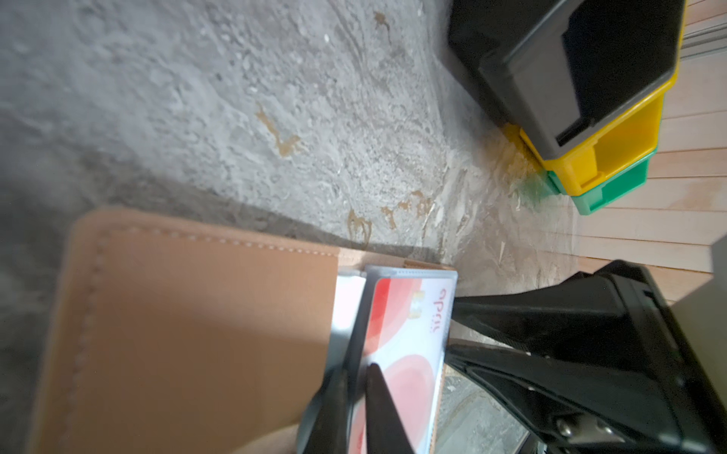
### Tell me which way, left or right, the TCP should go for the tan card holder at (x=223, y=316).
left

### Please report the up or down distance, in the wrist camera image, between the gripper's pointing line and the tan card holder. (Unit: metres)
0.046 up

